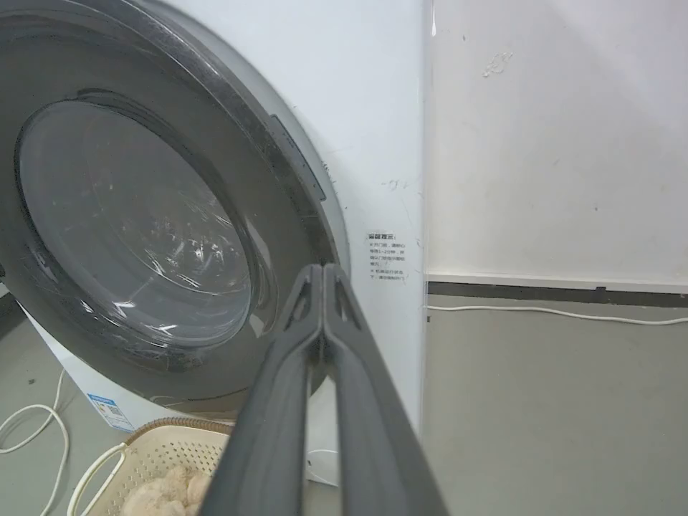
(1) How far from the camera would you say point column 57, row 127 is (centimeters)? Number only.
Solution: 31.9
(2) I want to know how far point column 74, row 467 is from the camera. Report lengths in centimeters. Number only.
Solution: 63.8
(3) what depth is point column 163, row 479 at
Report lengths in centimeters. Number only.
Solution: 53.0
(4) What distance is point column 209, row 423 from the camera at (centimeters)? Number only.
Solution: 53.0
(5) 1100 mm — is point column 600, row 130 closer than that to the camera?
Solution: yes
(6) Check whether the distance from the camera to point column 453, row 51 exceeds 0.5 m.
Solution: yes
